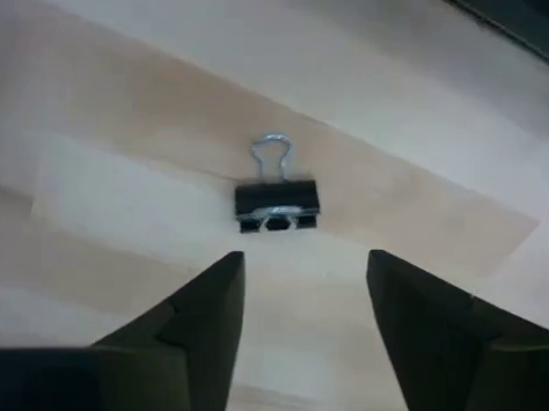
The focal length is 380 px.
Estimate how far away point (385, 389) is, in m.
0.231
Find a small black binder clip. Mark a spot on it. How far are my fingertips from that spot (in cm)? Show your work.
Where the fingertips would meet: at (317, 272), depth ≈ 10.9 cm
Small black binder clip: at (276, 206), depth ≈ 14.6 cm
Forward = object depth - fingertip depth = 14.6 - 10.9 = 3.7 cm
Right of the fingertips ≈ -1.2 cm
Down from the fingertips ≈ -1.9 cm
Straight-line distance = √(forward² + right² + down²) = √(3.7² + (-1.2)² + (-1.9)²) = 4.3 cm
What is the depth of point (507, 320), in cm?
6.6
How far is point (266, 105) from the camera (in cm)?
13.2
